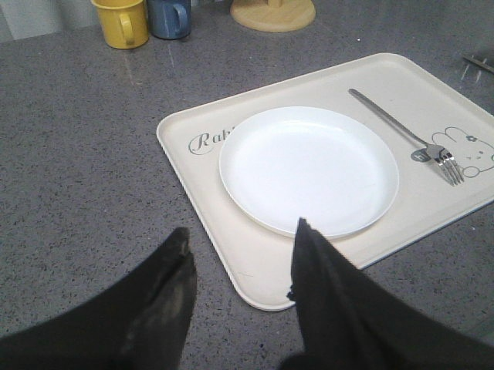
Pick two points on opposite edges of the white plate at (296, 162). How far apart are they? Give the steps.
Actual size: about 18.3 cm
Edge pixels: (219, 168), (398, 174)
Apparent size = sqrt((398 - 219)^2 + (174 - 168)^2) = 179 px
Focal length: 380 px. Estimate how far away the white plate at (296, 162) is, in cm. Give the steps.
Depth = focal length * actual size / apparent size = 380 * 18.3 / 179 = 38.8 cm
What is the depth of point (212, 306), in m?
0.307
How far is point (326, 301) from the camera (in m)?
0.090
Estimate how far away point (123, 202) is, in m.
0.378
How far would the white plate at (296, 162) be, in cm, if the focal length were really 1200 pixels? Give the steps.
Depth = focal length * actual size / apparent size = 1200 * 18.3 / 179 = 122.7 cm
